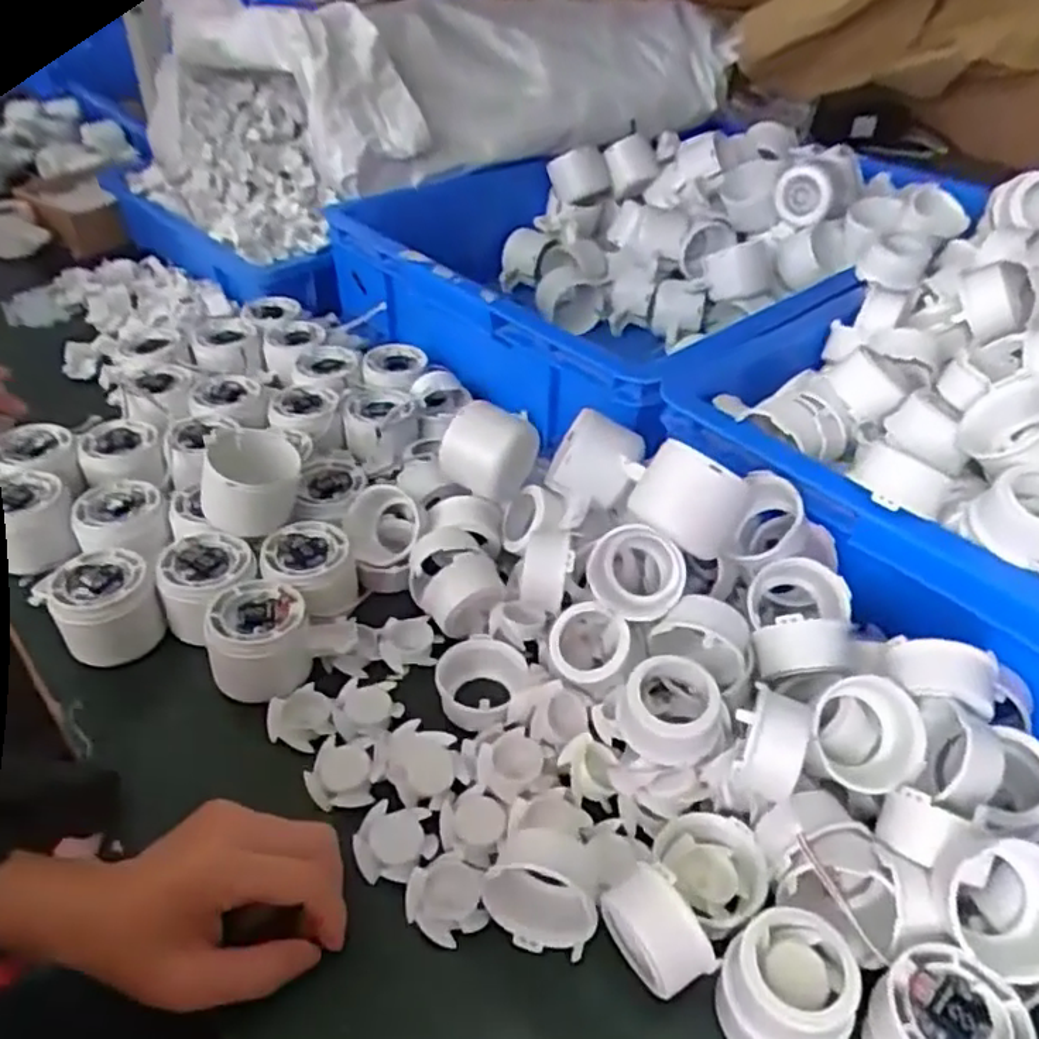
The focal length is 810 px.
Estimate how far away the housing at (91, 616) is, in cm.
48.9
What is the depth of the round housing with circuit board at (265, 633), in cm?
47.4
